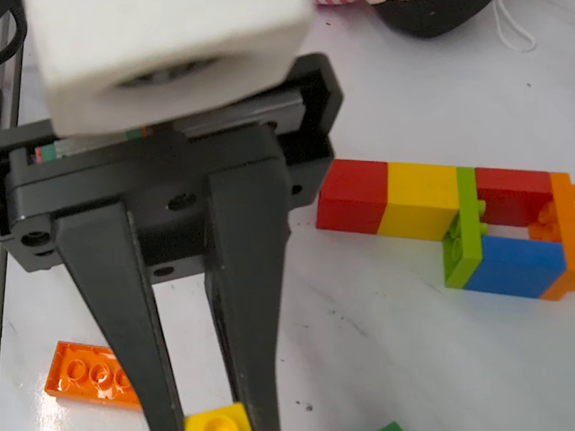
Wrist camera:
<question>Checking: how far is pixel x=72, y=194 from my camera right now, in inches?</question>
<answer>4.3 in</answer>
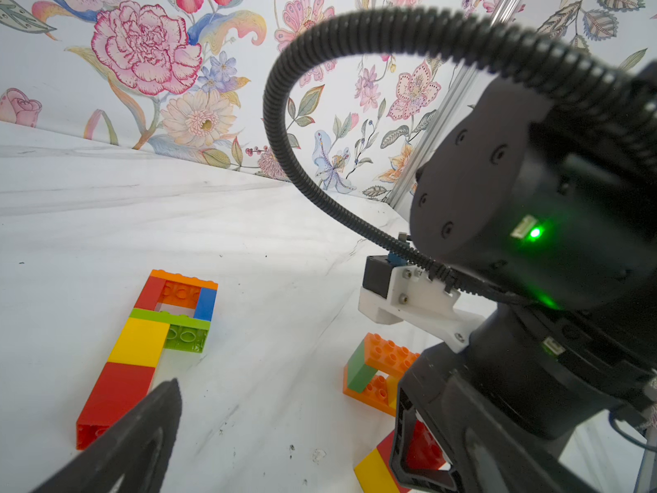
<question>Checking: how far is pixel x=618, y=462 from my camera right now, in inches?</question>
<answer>16.2 in</answer>
